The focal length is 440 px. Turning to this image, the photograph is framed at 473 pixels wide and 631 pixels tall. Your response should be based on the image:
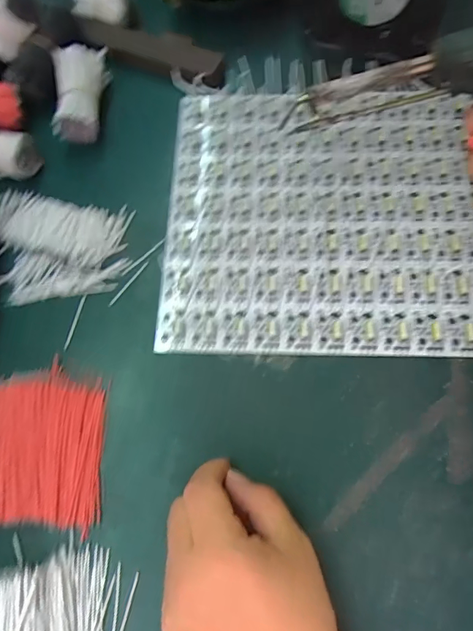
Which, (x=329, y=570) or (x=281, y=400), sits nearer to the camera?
(x=329, y=570)

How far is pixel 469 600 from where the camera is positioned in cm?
24.3

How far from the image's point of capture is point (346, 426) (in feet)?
0.936

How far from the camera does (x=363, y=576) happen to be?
0.819 feet

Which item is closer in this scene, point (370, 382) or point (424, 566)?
point (424, 566)

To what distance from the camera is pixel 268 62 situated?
414 mm

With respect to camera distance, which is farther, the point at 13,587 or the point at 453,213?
the point at 453,213

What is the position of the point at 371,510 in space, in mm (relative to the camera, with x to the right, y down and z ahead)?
(81, 117, 264)

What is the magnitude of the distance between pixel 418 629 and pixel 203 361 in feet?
0.642

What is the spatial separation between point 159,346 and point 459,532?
218 millimetres

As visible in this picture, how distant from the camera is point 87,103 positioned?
0.370 m

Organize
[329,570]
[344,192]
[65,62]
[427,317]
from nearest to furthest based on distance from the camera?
[329,570] < [427,317] < [344,192] < [65,62]

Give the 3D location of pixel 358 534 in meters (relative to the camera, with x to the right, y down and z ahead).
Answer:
(0.072, 0.129, 0.260)

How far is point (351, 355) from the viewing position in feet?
0.988

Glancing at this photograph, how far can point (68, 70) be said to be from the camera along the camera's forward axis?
1.308ft

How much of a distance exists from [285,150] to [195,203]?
92 mm

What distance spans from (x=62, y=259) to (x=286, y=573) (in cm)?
26.4

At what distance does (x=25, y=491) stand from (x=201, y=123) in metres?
0.322

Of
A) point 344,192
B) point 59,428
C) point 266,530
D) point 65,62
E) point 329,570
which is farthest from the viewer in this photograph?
point 65,62

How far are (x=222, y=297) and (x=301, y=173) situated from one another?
12.3cm

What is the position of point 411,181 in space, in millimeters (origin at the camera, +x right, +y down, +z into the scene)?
(140, -108, 352)

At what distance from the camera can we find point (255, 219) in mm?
345

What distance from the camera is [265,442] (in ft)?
0.938
